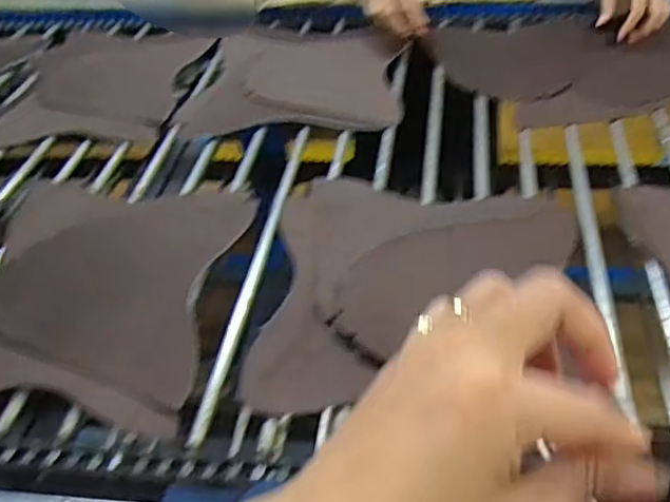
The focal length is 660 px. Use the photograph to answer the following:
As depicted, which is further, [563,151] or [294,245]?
[563,151]

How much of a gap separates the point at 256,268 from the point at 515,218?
28.2 cm

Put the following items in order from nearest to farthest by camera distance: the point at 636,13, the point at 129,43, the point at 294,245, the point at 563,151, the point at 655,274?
the point at 655,274, the point at 294,245, the point at 563,151, the point at 636,13, the point at 129,43

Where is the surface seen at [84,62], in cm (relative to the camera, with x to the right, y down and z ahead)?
(-39.2, -29.6, 105.8)

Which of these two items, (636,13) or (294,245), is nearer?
(294,245)

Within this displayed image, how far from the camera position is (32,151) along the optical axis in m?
0.922

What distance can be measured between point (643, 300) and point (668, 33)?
1.832ft

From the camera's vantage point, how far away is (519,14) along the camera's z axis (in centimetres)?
105.9

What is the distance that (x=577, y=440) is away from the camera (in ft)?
0.643

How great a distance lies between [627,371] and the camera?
1.773 feet

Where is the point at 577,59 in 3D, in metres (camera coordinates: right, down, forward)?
(0.357, -0.282, 0.945)

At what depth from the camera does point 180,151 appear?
86.6 cm

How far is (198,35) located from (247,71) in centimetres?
25.8

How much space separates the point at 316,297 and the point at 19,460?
0.280 meters

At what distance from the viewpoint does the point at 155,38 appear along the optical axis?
1.148 m

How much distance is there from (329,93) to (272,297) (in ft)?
1.280

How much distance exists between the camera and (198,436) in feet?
1.801

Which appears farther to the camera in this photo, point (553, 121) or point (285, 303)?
point (553, 121)

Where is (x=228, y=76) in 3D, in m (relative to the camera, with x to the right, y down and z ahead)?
(-0.154, -0.253, 0.961)

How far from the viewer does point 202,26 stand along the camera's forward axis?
3.890ft

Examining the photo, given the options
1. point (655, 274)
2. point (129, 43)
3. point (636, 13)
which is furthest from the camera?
point (129, 43)

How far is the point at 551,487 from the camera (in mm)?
191

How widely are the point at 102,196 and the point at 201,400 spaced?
0.343m
